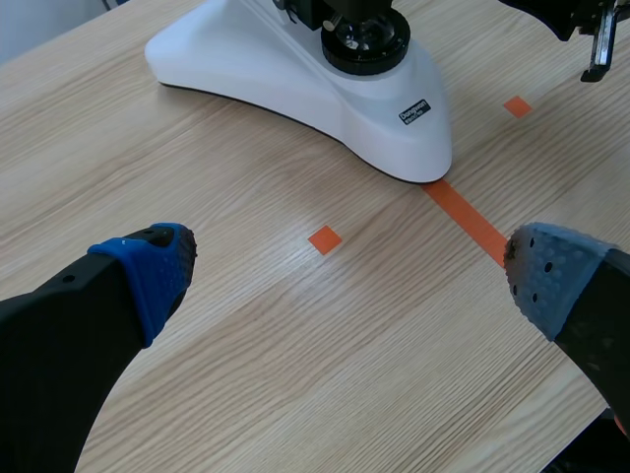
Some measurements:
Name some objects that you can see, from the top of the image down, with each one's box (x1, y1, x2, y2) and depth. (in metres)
white microscope: [146, 0, 630, 183]; 0.274 m
orange tape: [504, 96, 533, 118]; 0.345 m
orange tape: [421, 179, 507, 267]; 0.295 m
orange tape: [308, 226, 342, 255]; 0.305 m

